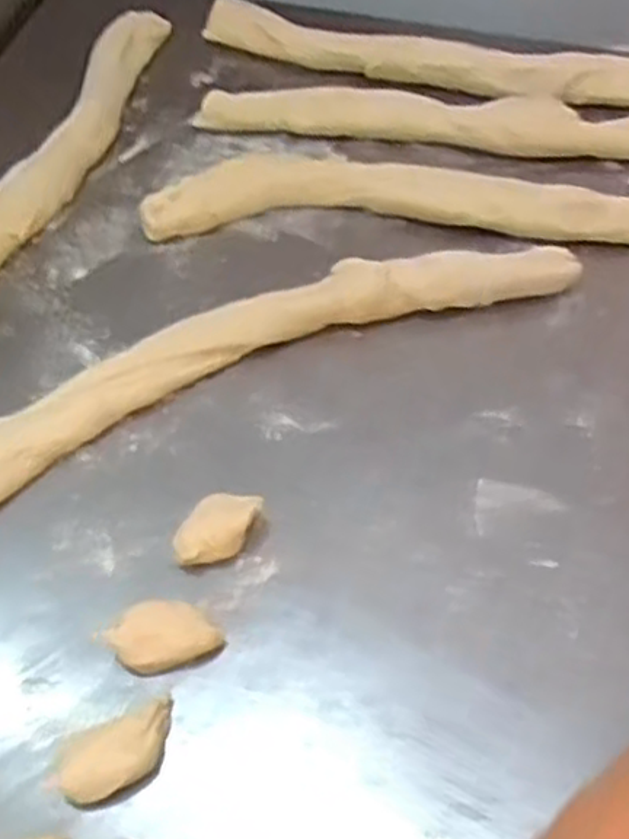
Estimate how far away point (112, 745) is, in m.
0.553
